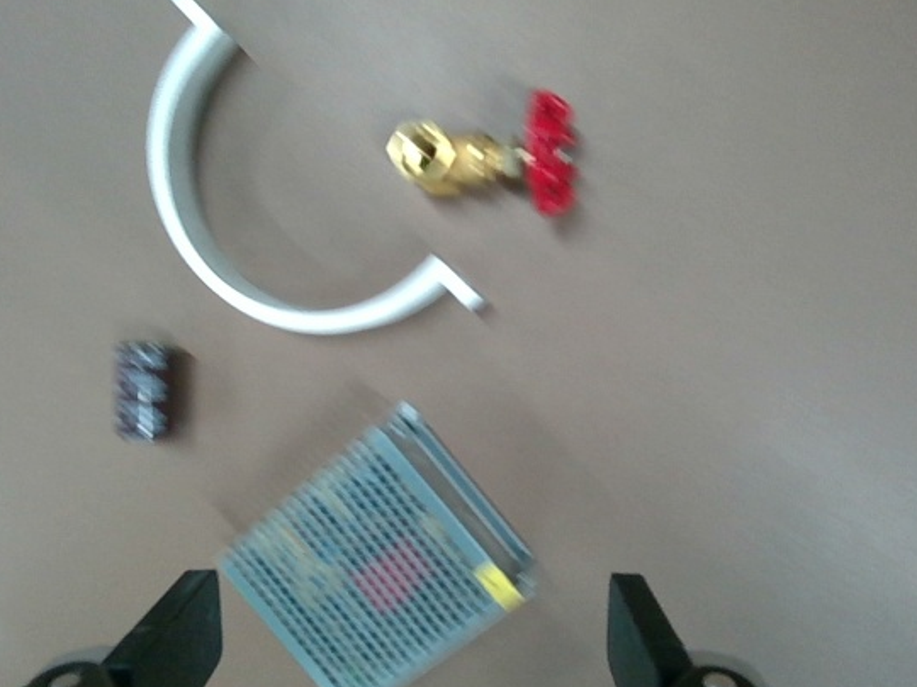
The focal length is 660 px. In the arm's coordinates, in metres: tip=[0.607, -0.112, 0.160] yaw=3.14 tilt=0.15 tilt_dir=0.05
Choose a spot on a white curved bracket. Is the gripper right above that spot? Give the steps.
White curved bracket: pixel (196, 65)
Going straight down, the gripper lands at: (484, 452)
Gap right in the picture: about -0.130 m
Gap up in the picture: about 0.189 m
Picture right, in the arm's axes = (cos(yaw), sin(yaw)) = (cos(3.14), sin(3.14)) = (-1.000, 0.002)
Picture up, in the arm's axes = (-sin(yaw), cos(yaw)) = (-0.002, -1.000)
Move = gap right * picture right + gap up * picture up = -0.130 * (-1.000, 0.002) + 0.189 * (-0.002, -1.000) = (0.130, -0.189) m
New position = tip + move = (0.607, -0.112) + (0.130, -0.189) = (0.737, -0.301) m
Length of the move = sqrt(0.130^2 + (-0.189)^2) = 0.229 m
Lined up (within 0.02 m)? 0.229 >= 0.02, so no
